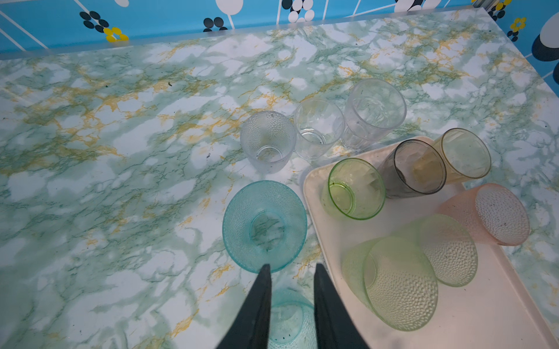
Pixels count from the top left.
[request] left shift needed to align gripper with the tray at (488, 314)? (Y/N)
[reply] N
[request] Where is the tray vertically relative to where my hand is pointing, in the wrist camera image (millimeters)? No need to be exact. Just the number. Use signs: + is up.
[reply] -220
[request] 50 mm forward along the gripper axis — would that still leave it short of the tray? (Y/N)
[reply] Y
